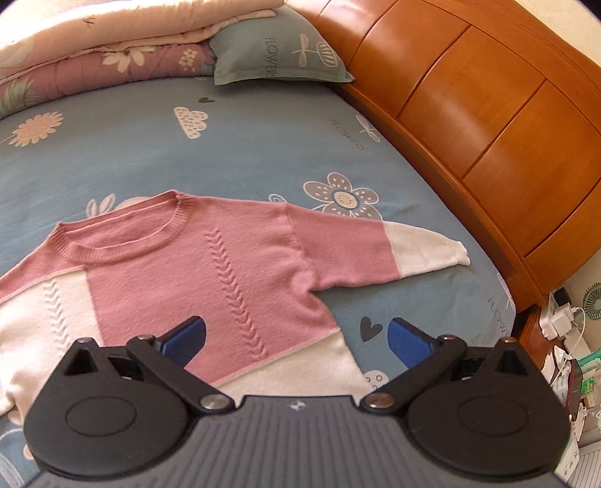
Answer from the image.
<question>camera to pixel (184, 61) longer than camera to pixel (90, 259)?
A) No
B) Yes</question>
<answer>B)</answer>
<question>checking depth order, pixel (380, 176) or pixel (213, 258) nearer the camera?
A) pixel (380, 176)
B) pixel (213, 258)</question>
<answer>B)</answer>
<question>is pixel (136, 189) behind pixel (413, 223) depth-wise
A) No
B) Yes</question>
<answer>A)</answer>
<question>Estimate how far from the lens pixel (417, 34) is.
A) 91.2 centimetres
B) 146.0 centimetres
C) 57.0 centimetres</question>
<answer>C)</answer>
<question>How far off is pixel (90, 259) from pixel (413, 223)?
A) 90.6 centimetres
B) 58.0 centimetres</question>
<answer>B)</answer>
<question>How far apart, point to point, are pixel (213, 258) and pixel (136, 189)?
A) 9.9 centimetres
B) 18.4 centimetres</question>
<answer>B)</answer>
